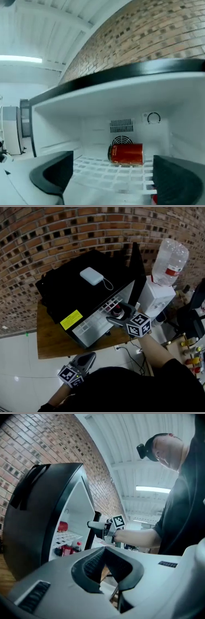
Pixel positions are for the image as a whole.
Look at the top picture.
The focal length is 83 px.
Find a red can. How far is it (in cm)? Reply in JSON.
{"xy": [125, 153], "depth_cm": 23.3}
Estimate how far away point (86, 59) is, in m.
1.140
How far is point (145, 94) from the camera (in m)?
0.154
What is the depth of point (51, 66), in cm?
201.6
